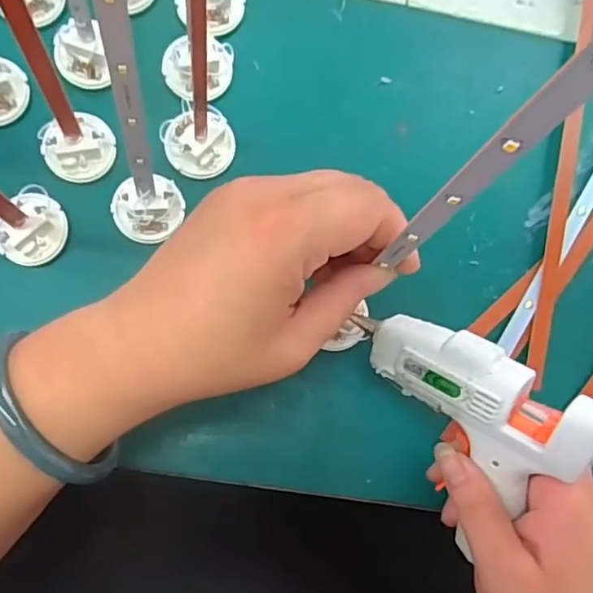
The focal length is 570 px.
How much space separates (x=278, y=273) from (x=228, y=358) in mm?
37

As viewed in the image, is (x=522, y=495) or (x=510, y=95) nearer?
(x=522, y=495)

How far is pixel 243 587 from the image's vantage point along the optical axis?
1.241 feet

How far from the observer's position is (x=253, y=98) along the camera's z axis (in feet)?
1.181

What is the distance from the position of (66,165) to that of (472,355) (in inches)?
9.21

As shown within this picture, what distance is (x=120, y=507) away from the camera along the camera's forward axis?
376mm

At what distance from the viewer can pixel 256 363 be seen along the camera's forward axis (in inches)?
8.58

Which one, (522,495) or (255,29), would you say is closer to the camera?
(522,495)

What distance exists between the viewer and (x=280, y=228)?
0.201 meters

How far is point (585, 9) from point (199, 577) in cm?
44.3

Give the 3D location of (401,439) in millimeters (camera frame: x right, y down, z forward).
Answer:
(59, 83, 320)

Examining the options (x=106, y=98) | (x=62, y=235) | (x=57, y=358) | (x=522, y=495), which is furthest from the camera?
(x=106, y=98)

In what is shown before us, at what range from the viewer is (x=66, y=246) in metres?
0.324

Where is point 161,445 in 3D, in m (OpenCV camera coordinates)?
(-0.073, 0.080, 0.295)

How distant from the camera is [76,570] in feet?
1.147

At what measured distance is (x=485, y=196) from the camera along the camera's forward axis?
36.6 centimetres

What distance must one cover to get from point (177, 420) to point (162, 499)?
4.75 inches

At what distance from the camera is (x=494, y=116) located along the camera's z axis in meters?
0.376

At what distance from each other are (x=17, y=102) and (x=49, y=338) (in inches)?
6.90

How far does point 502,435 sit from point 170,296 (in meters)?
0.159

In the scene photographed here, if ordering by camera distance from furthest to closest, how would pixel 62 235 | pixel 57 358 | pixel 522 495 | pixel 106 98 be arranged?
1. pixel 106 98
2. pixel 62 235
3. pixel 522 495
4. pixel 57 358

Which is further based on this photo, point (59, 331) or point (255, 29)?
point (255, 29)

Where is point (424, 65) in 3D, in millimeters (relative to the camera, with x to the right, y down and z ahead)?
(75, -133, 378)
